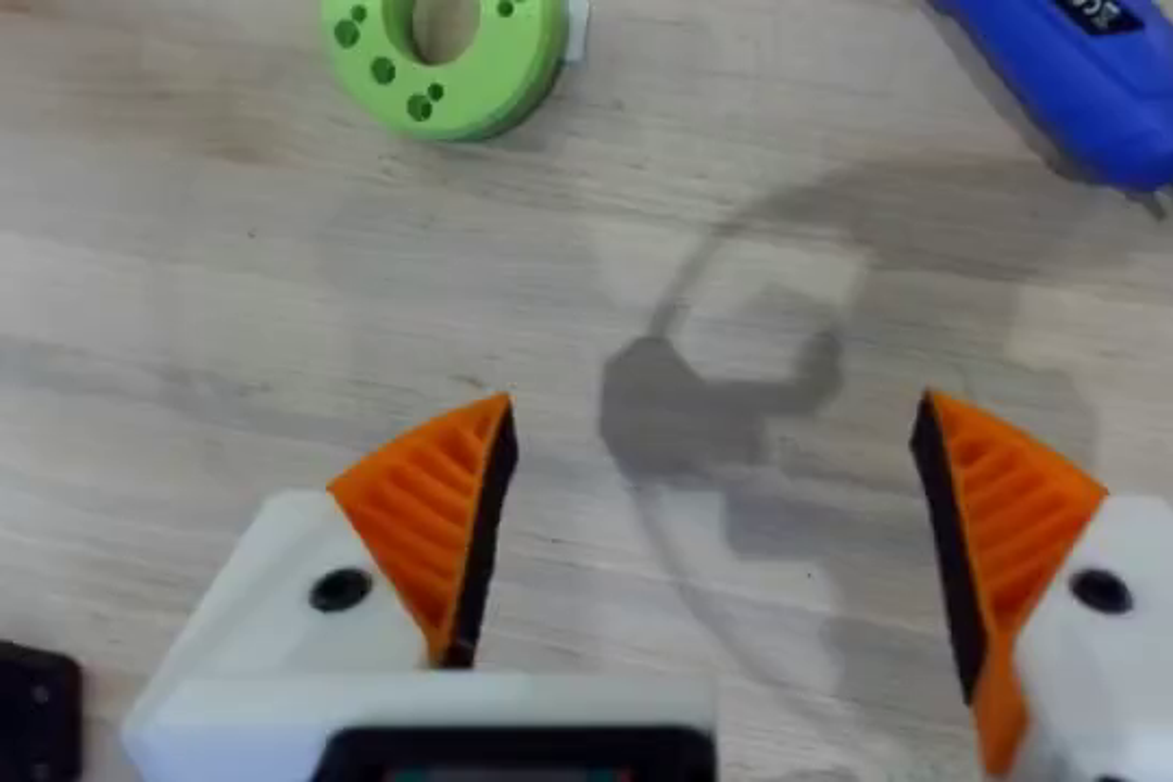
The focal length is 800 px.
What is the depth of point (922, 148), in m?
0.297
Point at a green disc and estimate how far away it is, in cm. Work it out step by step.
Location: (461, 98)
Edge pixels: (335, 69), (555, 69)
Apparent size = 555 - 335 = 220 px
Real size ≈ 8.3 cm
Distance = focal length * real size / apparent size = 800 * 8.3 / 220 = 30.2 cm
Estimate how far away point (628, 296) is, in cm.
32.0
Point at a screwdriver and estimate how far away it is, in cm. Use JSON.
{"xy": [1093, 57], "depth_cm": 24.8}
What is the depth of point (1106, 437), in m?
0.306
